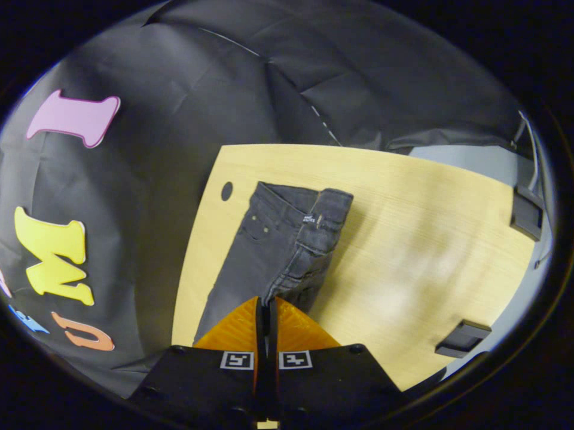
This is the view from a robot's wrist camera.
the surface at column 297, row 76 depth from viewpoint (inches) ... 21
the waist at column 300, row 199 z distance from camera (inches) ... 12
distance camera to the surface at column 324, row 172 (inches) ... 12
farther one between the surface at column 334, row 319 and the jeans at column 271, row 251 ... jeans at column 271, row 251
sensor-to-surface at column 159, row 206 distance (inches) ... 20
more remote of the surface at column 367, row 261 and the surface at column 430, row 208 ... surface at column 367, row 261
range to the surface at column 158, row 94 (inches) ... 14
